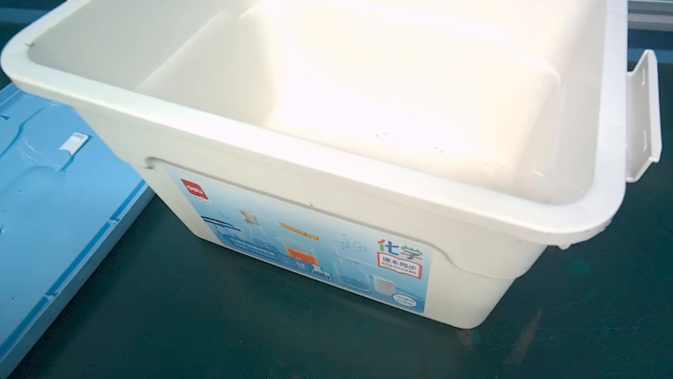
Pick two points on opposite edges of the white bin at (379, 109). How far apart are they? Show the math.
Real span: about 33.4 cm
Edges: (4, 70), (655, 160)
Apparent span = sqrt((655 - 4)^2 + (160 - 70)^2) = 657 px
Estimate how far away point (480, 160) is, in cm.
39.3
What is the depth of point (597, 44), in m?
0.223
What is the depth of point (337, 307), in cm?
31.3
